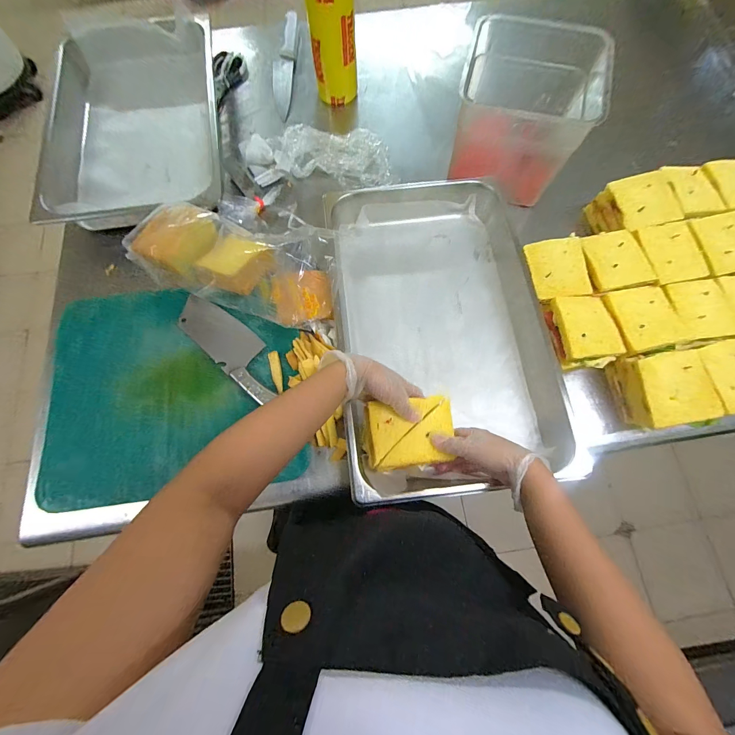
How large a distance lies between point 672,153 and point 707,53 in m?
0.250

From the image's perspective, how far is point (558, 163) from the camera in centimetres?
56.5

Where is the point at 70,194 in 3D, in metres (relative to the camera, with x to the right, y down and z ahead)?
(-0.608, -0.355, 0.656)

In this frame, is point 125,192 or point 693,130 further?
point 693,130

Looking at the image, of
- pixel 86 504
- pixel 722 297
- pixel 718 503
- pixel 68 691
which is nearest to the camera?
pixel 68 691

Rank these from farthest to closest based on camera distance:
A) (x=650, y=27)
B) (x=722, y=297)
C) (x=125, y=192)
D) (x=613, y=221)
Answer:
1. (x=650, y=27)
2. (x=125, y=192)
3. (x=613, y=221)
4. (x=722, y=297)

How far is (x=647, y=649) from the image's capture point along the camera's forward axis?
0.256m

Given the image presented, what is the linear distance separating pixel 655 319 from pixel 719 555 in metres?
1.461

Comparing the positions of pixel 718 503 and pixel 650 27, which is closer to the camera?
pixel 650 27

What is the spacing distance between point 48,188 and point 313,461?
0.728 meters

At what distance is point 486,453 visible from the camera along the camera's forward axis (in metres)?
0.394

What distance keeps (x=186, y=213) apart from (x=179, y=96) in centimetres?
53.7

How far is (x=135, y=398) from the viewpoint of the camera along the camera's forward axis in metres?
0.503

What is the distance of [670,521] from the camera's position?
4.395 ft

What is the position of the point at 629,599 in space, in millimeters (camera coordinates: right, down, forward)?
(227, 201, 278)

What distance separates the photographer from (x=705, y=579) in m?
1.266

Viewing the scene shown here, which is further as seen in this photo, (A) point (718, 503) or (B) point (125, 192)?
(A) point (718, 503)

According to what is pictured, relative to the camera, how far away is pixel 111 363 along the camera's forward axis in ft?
1.702

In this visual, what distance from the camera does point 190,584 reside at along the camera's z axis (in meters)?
0.216

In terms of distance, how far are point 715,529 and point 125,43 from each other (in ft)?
7.936

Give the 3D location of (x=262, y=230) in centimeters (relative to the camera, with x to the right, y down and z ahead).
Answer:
(-20.7, -26.9, 63.3)

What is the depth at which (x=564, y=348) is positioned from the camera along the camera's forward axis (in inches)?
19.30

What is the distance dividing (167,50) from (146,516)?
1052mm
